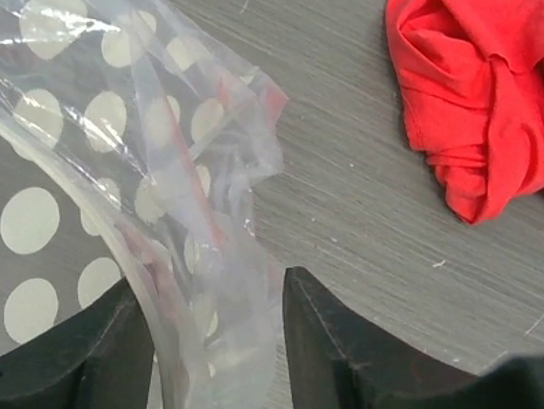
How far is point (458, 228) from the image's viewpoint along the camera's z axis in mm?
443

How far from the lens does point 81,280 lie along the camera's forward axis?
34.2 centimetres

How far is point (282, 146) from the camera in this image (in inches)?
16.41

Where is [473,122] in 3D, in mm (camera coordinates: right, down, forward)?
(153, -62, 425)

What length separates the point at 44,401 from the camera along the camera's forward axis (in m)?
0.058

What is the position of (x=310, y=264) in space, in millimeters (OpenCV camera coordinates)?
(27, 43, 395)

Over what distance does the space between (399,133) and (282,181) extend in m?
0.114

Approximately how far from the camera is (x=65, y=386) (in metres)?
0.068

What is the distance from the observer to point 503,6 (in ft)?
1.441

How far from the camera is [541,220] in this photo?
0.472m

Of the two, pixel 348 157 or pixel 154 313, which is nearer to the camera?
pixel 154 313

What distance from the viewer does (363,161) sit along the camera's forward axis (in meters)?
0.435

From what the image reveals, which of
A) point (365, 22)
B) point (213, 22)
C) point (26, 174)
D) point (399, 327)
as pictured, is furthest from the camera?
point (365, 22)

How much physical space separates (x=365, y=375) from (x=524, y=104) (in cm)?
39.5

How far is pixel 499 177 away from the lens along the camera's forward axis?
41.3 cm

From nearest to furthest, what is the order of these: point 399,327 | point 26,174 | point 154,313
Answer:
point 154,313 < point 26,174 < point 399,327

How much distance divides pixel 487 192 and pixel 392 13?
0.176m

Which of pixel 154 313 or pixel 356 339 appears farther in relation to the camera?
pixel 154 313

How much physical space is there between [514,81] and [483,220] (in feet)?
0.348

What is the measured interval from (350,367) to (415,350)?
0.016 meters

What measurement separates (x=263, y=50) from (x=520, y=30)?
20.0 centimetres

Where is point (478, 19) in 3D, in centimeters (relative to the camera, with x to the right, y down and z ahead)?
(15.9, -14.2, 42.9)

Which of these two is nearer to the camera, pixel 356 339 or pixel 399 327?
pixel 356 339
